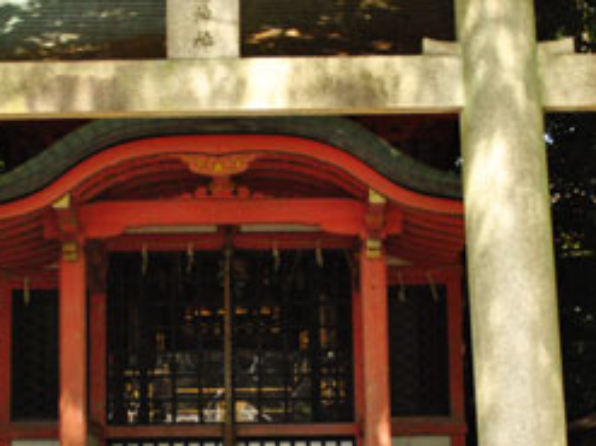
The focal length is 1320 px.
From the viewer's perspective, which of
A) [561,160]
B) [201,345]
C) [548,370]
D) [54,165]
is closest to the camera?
[548,370]

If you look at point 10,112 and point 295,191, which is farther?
point 295,191

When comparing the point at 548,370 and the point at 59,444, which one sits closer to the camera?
the point at 548,370

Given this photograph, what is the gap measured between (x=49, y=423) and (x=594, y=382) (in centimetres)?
613

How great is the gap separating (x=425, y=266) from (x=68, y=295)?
3.63m

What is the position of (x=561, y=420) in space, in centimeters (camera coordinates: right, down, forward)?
(127, 96, 645)

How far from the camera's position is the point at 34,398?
13063 millimetres

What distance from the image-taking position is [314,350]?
518 inches

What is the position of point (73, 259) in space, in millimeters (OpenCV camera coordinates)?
(-2001, 322, 11713)

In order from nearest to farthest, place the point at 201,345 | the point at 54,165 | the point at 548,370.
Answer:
the point at 548,370
the point at 54,165
the point at 201,345

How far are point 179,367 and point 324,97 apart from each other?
6802mm

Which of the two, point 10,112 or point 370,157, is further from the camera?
point 370,157

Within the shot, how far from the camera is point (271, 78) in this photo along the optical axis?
267 inches

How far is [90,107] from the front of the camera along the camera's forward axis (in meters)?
6.73

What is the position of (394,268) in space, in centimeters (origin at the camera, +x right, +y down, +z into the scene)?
(96, 46, 1321)

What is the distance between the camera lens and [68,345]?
37.8 feet

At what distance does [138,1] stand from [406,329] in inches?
172

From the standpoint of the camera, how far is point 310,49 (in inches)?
520

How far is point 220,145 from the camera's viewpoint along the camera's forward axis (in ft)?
36.3

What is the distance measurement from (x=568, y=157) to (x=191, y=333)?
5.42 m

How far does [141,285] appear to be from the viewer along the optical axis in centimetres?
1316

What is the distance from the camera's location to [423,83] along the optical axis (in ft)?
22.3

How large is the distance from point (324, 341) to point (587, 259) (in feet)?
13.3
